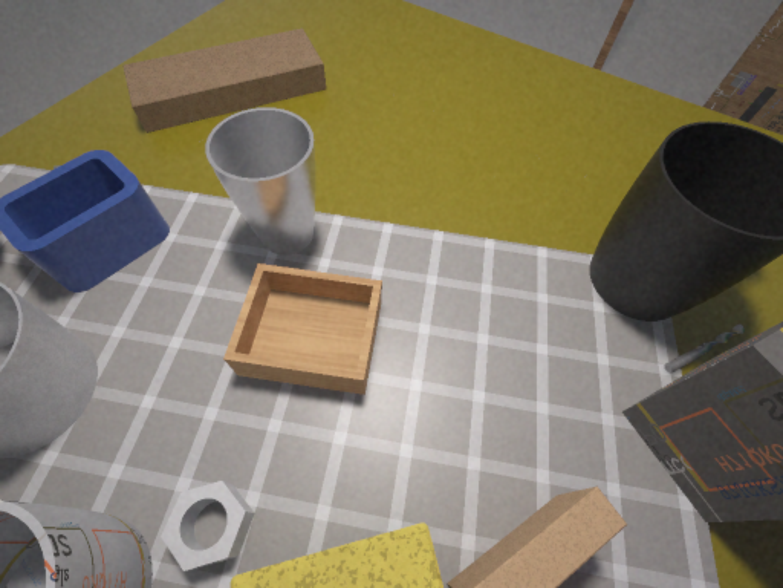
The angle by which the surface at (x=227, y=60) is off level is 0 deg.
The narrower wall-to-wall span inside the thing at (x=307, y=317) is 6 cm.
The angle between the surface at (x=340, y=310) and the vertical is 90 deg.
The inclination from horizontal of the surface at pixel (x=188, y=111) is 90 deg.
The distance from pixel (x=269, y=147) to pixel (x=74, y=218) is 14 cm.
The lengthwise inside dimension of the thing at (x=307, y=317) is 8 cm.
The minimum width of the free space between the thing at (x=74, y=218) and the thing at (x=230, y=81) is 9 cm.
